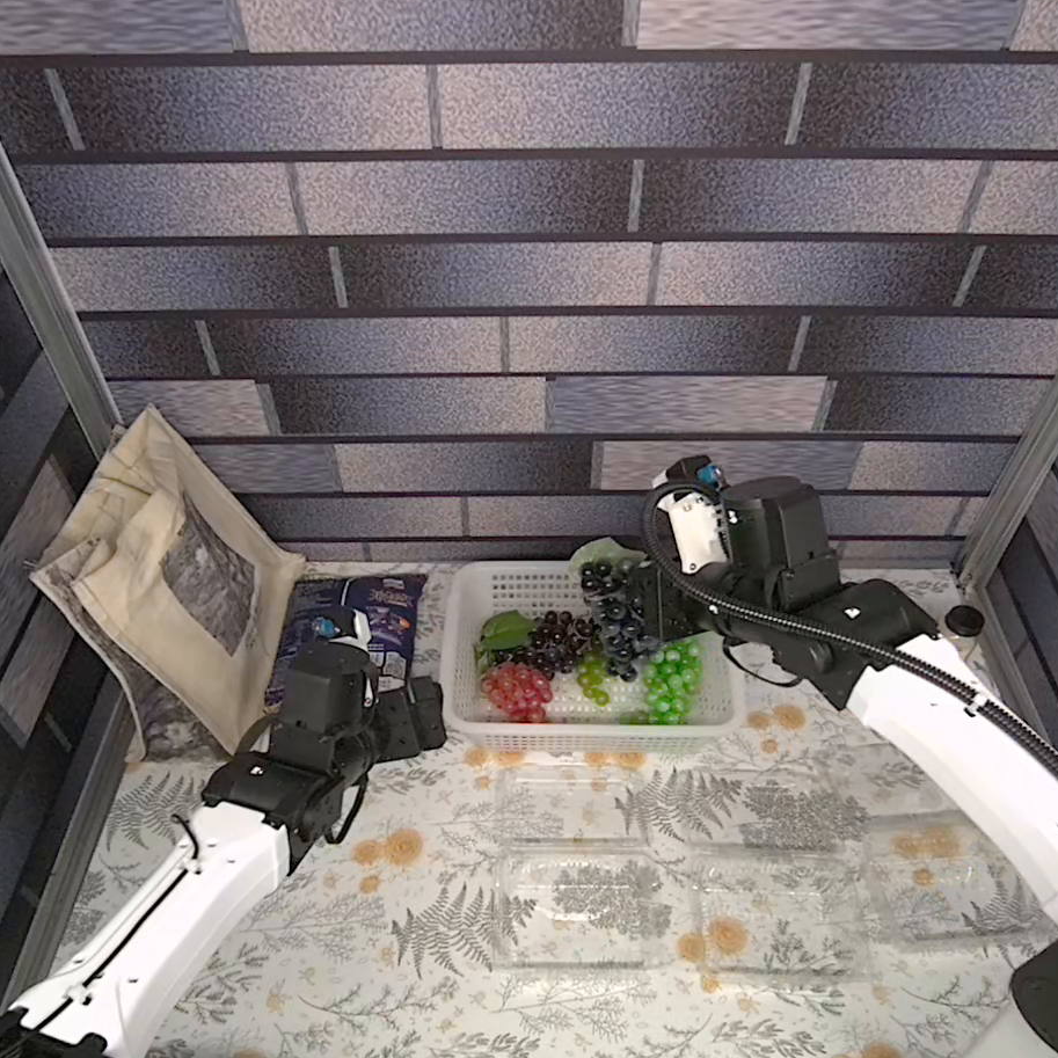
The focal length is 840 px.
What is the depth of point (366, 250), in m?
0.926
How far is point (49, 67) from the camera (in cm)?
78.3
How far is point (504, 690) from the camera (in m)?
1.030
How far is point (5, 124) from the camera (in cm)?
81.9
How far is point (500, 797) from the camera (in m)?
0.988
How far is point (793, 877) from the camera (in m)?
0.934
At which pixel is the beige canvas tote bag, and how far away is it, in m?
(179, 595), 0.960 m
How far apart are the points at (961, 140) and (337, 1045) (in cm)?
109.4
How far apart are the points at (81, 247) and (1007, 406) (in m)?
1.118
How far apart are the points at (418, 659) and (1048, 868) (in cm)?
79.4
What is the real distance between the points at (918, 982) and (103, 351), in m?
1.155
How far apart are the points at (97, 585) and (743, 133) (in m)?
0.790
